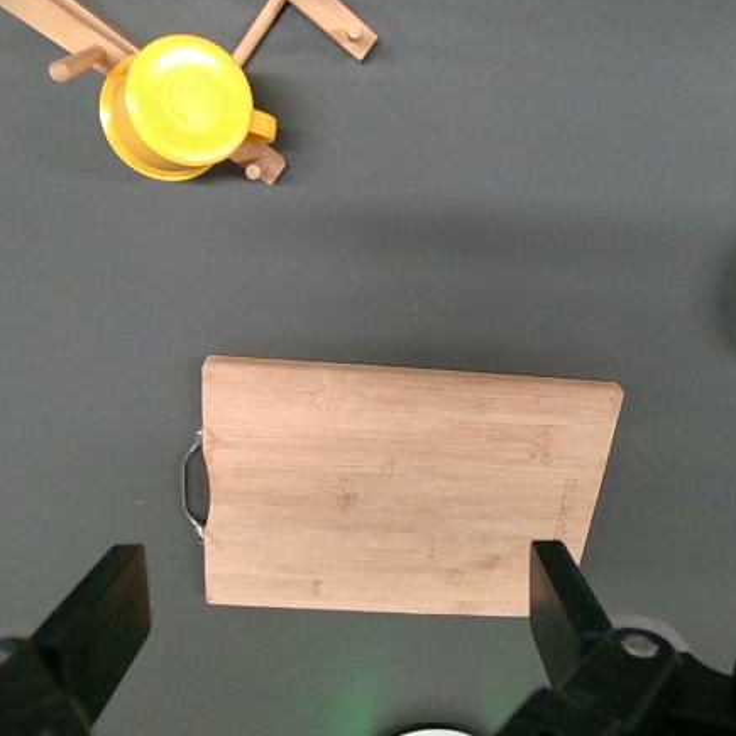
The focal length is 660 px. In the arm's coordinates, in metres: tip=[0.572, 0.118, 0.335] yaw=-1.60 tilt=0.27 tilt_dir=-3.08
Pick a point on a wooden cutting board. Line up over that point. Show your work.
Wooden cutting board: at (374, 489)
Going straight down, the gripper lands at: (355, 260)
Gap right in the picture ≈ 0.010 m
Gap up in the picture ≈ -0.194 m
Picture right, in the arm's axes = (cos(yaw), sin(yaw)) = (cos(-1.60), sin(-1.60)) = (-0.029, -1.000)
Picture up, in the arm's axes = (-sin(yaw), cos(yaw)) = (1.000, -0.029)
Move = gap right × picture right + gap up × picture up = 0.010 × (-0.029, -1.000) + (-0.194) × (1.000, -0.029) = (-0.194, -0.004) m
New position = tip + move = (0.572, 0.118) + (-0.194, -0.004) = (0.378, 0.114) m
Length of the move = √((-0.194)² + (-0.004)²) = 0.194 m
Lined up before the move (within 0.02 m)? 0.194 ≥ 0.02, so no
